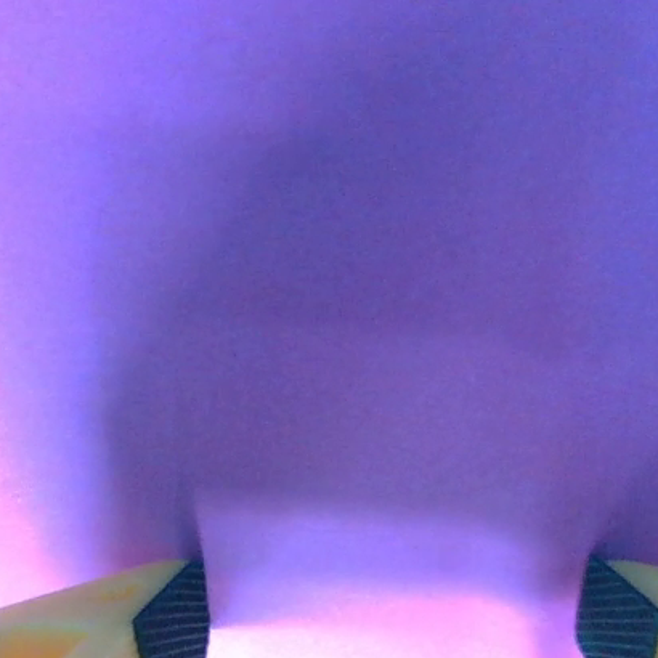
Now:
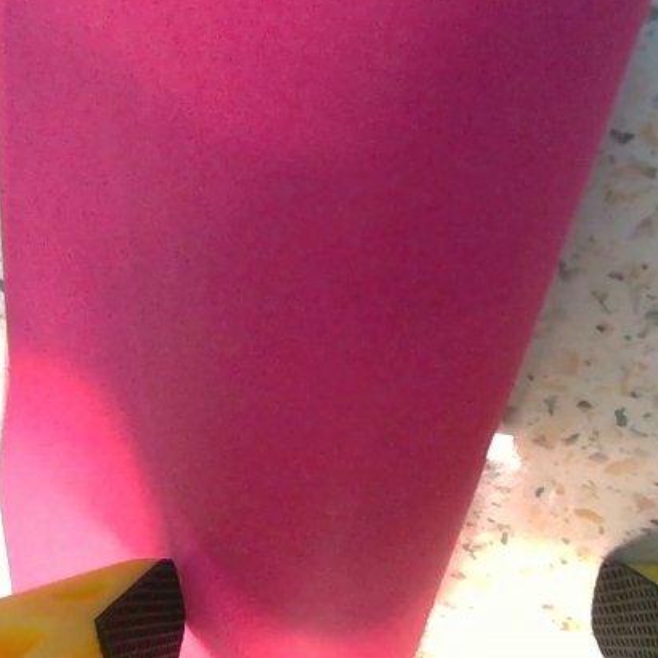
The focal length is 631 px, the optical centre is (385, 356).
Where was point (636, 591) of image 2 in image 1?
on the gripper
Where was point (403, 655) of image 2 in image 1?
out of view
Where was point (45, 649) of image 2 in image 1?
on the gripper
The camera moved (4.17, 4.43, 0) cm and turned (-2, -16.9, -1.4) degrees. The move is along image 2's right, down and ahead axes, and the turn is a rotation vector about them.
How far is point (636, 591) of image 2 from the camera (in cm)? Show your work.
Match in image 1: it moves with the camera, so can't triangulate
Estimated depth ≈ 8.3 cm
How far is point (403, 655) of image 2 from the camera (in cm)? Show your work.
Match in image 1: out of view, so can't triangulate
Estimated depth ≈ 10.6 cm
